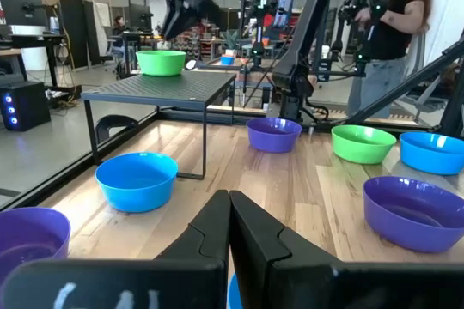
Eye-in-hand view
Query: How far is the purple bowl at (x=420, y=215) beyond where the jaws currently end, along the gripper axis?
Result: 23.7 centimetres
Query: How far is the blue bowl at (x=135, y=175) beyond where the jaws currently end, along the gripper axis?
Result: 32.5 centimetres
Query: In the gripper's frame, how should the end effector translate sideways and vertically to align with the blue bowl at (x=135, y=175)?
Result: Left: 13.0 centimetres / down: 13.0 centimetres
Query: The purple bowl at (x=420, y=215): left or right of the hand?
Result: Right
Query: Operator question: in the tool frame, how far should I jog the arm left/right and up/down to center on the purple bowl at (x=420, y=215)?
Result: Right: 28.6 centimetres / down: 15.2 centimetres
